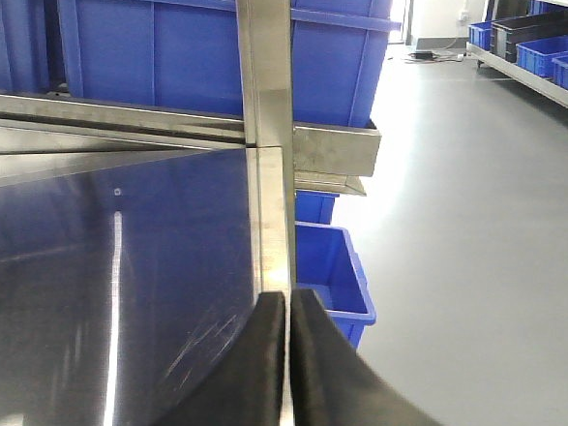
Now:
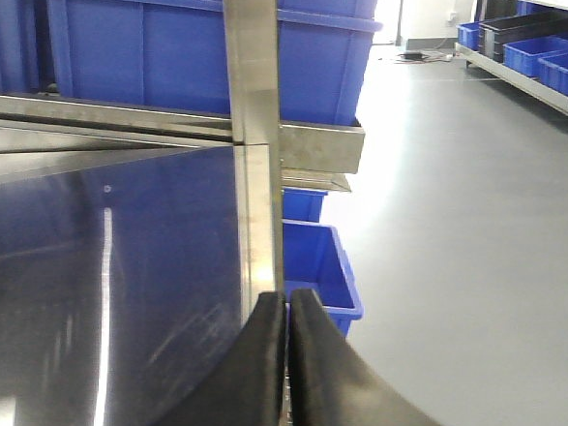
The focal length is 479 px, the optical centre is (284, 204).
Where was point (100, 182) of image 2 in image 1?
[110, 184]
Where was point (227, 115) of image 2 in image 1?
[240, 116]
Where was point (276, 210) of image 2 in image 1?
[289, 214]
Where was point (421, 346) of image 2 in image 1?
[433, 350]
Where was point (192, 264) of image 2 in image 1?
[204, 272]
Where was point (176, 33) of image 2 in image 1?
[188, 32]
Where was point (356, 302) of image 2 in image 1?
[369, 307]
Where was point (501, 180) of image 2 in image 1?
[514, 182]
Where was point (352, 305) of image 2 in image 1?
[365, 310]
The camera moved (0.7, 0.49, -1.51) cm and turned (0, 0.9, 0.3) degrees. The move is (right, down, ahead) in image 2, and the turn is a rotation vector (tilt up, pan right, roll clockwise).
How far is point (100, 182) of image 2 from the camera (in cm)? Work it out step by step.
Match in image 1: (110, 184)
Lens distortion: small
With the camera's turn undone = (110, 184) rotated by (0, -0.9, -0.3) degrees = (101, 185)
Shift in y = 185 - 182 = 3 px, too small to triangulate
Depth by eye: about 55.6 cm
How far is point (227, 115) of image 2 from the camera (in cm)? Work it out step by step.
Match in image 1: (240, 116)
Lens distortion: small
With the camera's turn undone = (240, 116) rotated by (0, -0.9, -0.3) degrees = (232, 116)
Shift in x = 232 - 227 = 5 px, too small to triangulate
Depth by eye: about 69.9 cm
